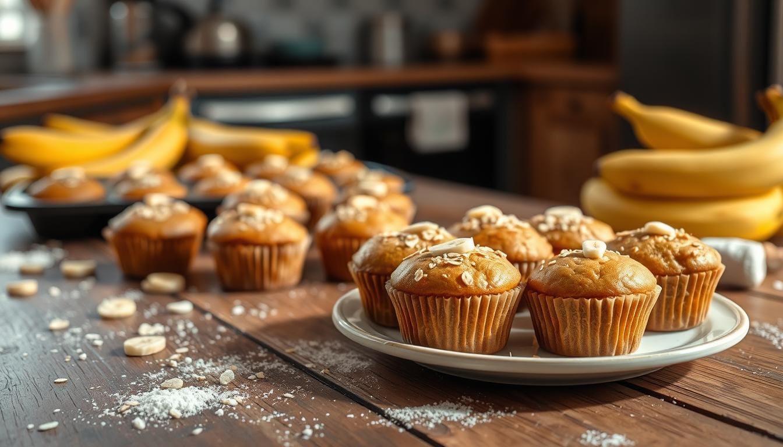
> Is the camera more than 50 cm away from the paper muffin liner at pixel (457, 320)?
yes
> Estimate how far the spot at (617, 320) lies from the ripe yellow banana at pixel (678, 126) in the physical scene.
The distance is about 36.8 cm.
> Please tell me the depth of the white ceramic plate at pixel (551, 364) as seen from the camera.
Estimated at 65.6 cm.
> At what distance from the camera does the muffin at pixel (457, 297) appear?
I'd say 69.9 cm.
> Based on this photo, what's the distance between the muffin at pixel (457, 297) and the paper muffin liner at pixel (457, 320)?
That's roughly 1.2 cm.
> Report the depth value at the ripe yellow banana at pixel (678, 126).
The camera is 101.8 cm from the ripe yellow banana at pixel (678, 126).
